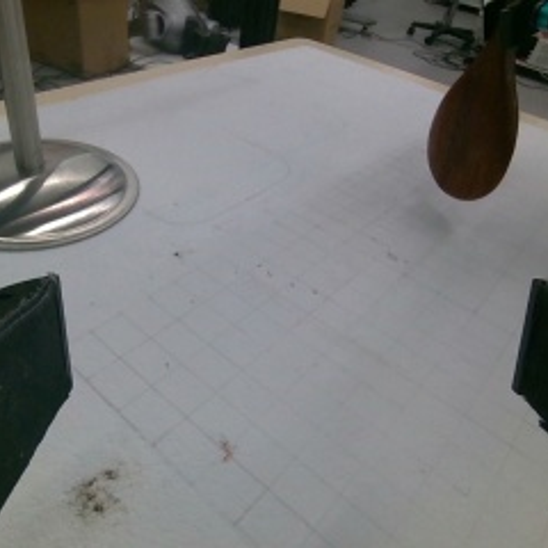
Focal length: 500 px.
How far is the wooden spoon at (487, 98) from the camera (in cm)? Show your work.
True size ≈ 10.2 cm
Opposite edges: (449, 195), (509, 46)
Apparent size = √((509 - 449)² + (195 - 46)²) = 161 px
Depth = focal length · true size / apparent size = 500 · 10.2 / 161 = 31.7 cm
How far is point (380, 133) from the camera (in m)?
0.515
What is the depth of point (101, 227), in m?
0.326
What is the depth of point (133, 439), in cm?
21.5
